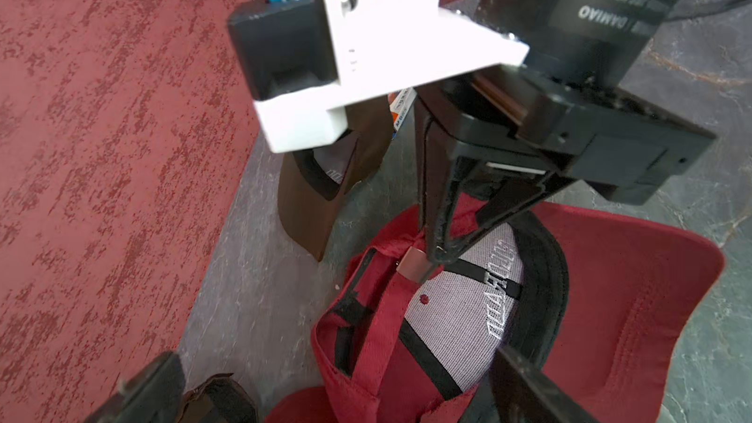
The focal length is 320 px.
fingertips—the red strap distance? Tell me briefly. About 10.6 cm.
